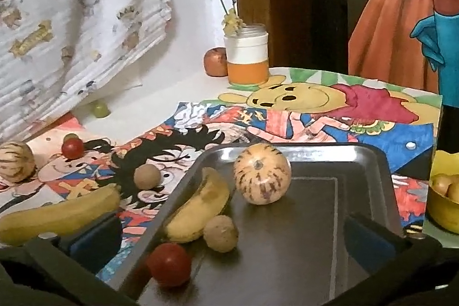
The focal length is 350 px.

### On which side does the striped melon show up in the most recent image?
Left

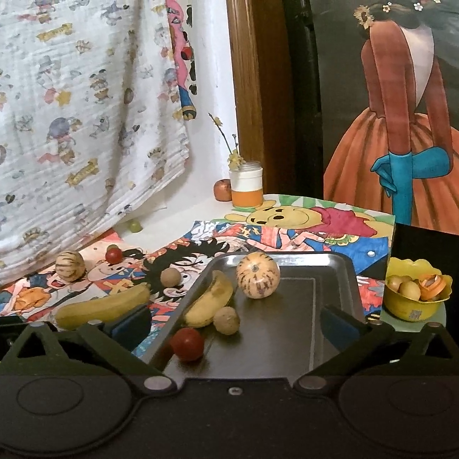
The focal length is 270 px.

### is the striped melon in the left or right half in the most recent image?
Left

